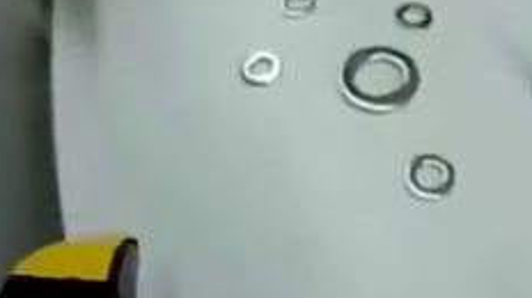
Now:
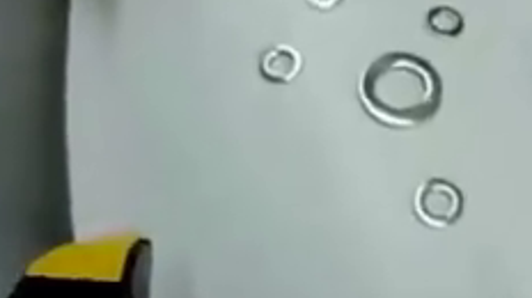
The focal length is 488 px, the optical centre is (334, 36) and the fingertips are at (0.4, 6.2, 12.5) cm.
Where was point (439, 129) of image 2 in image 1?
[419, 110]
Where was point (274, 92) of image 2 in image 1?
[255, 95]
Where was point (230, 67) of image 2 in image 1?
[211, 77]
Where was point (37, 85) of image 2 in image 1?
[23, 121]
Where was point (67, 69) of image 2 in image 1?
[52, 95]
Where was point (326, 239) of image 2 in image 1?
[319, 224]
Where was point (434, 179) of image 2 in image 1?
[422, 155]
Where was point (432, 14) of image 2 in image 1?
[401, 11]
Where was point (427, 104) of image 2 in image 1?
[406, 89]
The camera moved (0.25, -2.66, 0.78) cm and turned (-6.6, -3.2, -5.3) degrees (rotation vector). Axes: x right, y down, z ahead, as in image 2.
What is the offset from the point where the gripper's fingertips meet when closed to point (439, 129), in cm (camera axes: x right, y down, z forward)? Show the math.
Match in image 1: (419, 110)
Lens distortion: small
Without the rotation = (419, 110) rotated by (6.6, 3.2, 5.3) degrees = (442, 63)
Shift in y = 63 - 129 = -66 px
Pixels from centre = 63 - 36 = 27 px
Depth = (focal length × move down - pixels from centre × move ahead) / shift = (488 × (-2.66) - 27 × 0.78) / (-66) = (-1298.08 - 21.06) / (-66) = -1319.14 / (-66) = 20.0 cm
Right of the camera = (x - centre x) × depth / focal length = (439 - 334) × 20.0 / 488 = 4.3 cm
Down from the camera = (y - centre y) × depth / focal length = (129 - 36) × 20.0 / 488 = 3.8 cm
From the fingertips = (right, down, depth) - fingertips = (4.3, 3.8, 20.0) - (0.4, 6.2, 12.5) = (3.9, -2.4, 7.5) cm
Between the fingers? no
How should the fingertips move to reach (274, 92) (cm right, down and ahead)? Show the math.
Match in image 1: (255, 95)
Lens distortion: small
Without the rotation = (255, 95) rotated by (6.6, 3.2, 5.3) degrees = (281, 32)
Shift in y = 32 - 92 = -60 px
Pixels from centre = 32 - 36 = -4 px
Depth = (focal length × move down - pixels from centre × move ahead) / shift = (488 × (-2.66) - (-4) × 0.78) / (-60) = (-1298.08 - (-3.12)) / (-60) = -1294.96 / (-60) = 21.6 cm
Right of the camera = (x - centre x) × depth / focal length = (274 - 334) × 21.6 / 488 = -2.7 cm
Down from the camera = (y - centre y) × depth / focal length = (92 - 36) × 21.6 / 488 = 2.5 cm
From the fingertips = (right, down, depth) - fingertips = (-2.7, 2.5, 21.6) - (0.4, 6.2, 12.5) = (-3.1, -3.7, 9.1) cm
Between the fingers? no
